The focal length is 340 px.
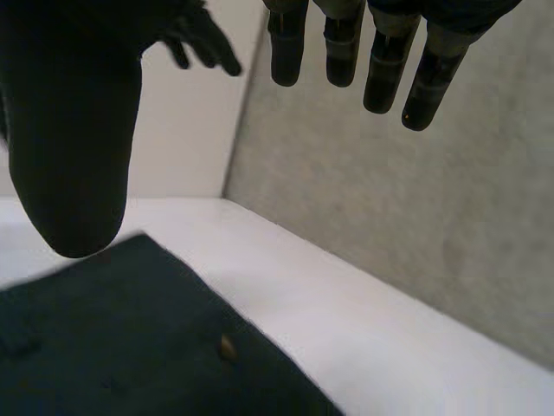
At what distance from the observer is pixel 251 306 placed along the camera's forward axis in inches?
17.78

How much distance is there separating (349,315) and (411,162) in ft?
1.007

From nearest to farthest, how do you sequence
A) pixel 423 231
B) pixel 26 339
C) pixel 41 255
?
pixel 26 339 → pixel 41 255 → pixel 423 231

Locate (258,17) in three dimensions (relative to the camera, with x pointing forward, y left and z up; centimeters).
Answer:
(86.3, 4.0, 47.6)

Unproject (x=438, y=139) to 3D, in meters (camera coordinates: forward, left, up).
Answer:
(0.596, -0.289, 0.116)

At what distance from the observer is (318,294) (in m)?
0.537

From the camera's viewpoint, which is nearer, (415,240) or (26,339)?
(26,339)

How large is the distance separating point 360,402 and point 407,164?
429 millimetres

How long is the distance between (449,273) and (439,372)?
208mm

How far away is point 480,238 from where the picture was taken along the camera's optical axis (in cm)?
55.4

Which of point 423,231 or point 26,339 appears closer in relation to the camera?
point 26,339

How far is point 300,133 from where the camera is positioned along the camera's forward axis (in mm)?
793

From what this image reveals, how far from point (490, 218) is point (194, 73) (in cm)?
65.6

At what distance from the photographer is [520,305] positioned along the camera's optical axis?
51.9 centimetres

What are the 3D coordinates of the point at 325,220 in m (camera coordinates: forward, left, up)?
(0.750, -0.114, -0.034)

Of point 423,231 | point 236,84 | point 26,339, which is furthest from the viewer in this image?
point 236,84

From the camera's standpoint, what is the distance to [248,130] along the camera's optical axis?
90.8 centimetres

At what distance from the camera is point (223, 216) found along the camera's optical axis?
799 millimetres

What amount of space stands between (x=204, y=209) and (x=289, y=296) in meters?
0.376

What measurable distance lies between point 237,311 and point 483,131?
1.567 ft

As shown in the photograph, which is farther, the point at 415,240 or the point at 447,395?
the point at 415,240

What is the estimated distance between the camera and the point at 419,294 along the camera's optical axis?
24.42 inches

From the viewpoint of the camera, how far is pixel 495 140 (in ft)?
1.768
